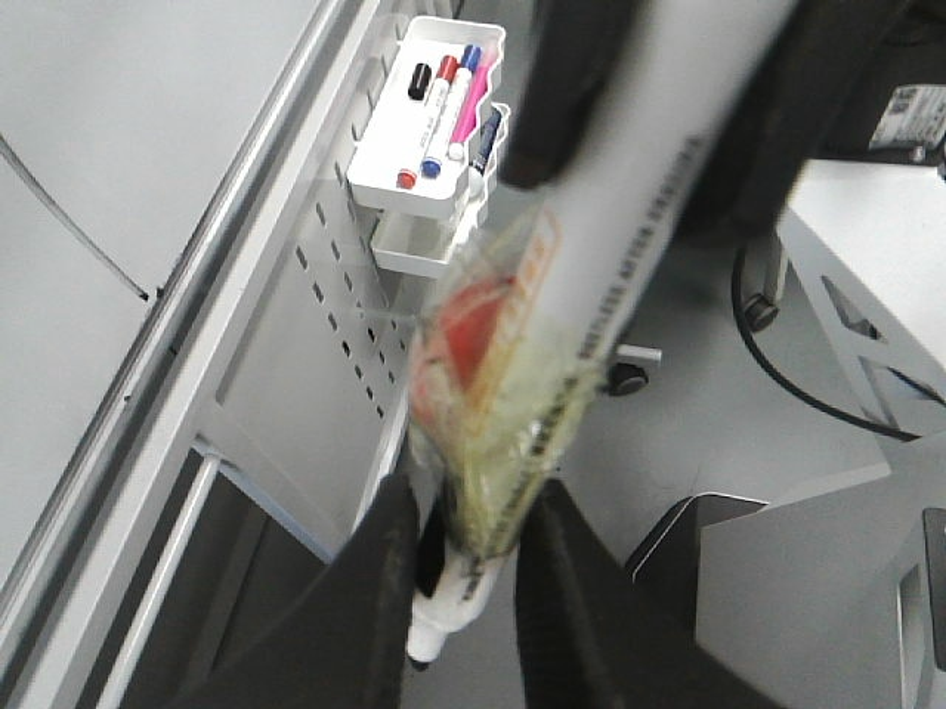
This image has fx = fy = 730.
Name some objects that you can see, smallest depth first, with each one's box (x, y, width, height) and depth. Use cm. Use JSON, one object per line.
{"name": "white metal pegboard", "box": [216, 12, 201, 542], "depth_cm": 56.3}
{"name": "white plastic tray", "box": [347, 16, 159, 204], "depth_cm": 57.1}
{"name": "blue marker", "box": [421, 44, 61, 133], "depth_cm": 58.3}
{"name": "pink marker", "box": [448, 56, 46, 105], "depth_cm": 59.7}
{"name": "red marker", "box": [396, 55, 62, 134], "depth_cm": 61.1}

